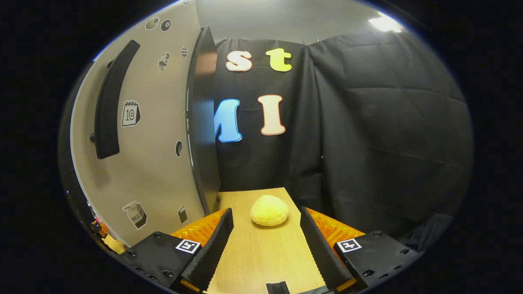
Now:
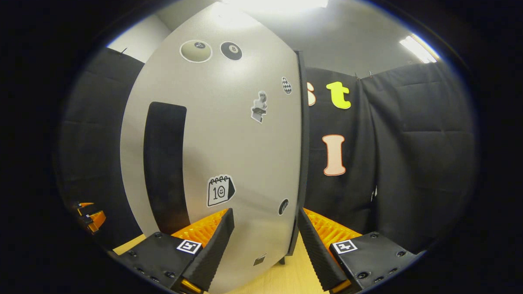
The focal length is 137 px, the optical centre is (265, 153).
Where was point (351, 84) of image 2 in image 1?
[296, 50]
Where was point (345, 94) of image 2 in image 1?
[286, 59]
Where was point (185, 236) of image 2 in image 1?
on the gripper
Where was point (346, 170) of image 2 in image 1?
[286, 129]
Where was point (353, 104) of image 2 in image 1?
[296, 67]
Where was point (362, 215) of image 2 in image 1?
[315, 180]
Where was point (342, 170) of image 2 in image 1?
[282, 129]
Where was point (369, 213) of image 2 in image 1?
[322, 178]
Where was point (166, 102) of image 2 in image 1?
out of view
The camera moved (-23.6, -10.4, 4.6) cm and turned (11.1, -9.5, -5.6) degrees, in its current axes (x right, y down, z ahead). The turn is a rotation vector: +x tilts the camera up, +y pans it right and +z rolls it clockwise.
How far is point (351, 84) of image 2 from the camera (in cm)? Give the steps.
Match in image 1: (296, 50)
Lens distortion: too large to triangulate
Depth ≈ 83.1 cm
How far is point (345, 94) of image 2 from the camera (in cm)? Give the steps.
Match in image 1: (286, 59)
Lens distortion: too large to triangulate
Depth ≈ 82.3 cm
